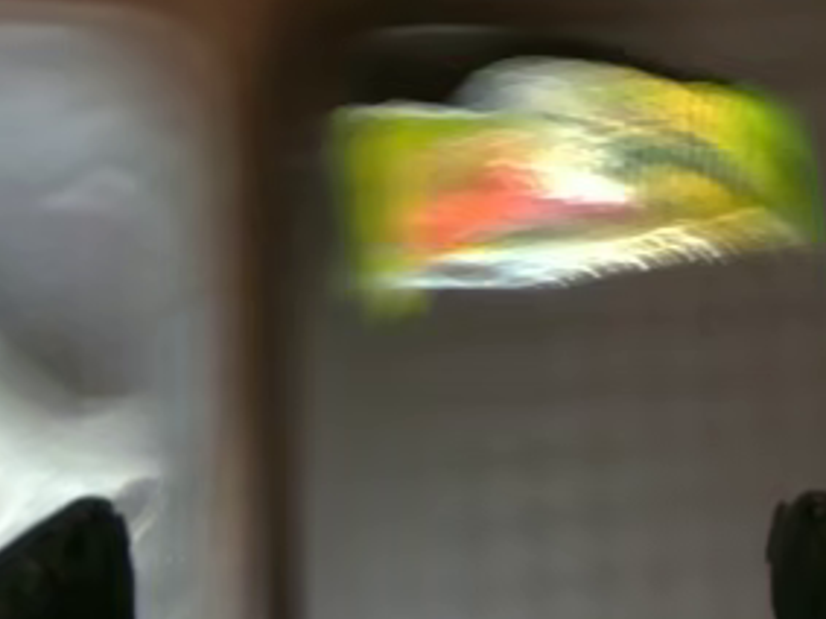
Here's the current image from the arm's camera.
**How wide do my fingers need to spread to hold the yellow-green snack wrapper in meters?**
around 0.061 metres

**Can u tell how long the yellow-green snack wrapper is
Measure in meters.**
around 0.137 metres

